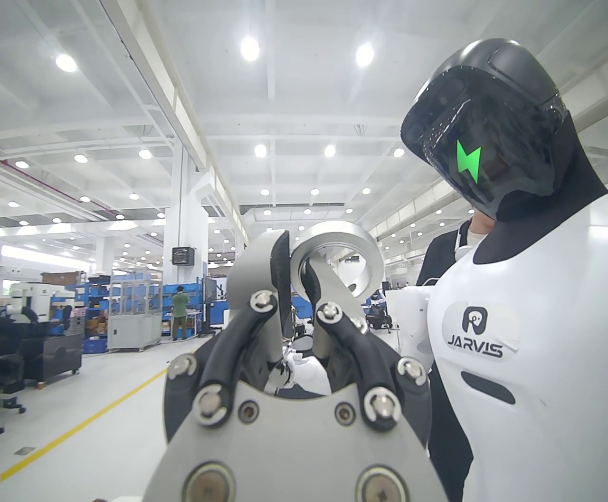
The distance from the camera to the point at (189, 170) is 5.80 meters.
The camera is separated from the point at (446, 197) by 7.23 meters.
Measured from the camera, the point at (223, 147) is 5.69 meters away.
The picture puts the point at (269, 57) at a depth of 3.67 meters.
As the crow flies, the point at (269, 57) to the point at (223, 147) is 2.53 meters.
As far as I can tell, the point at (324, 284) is 0.11 meters from the camera.
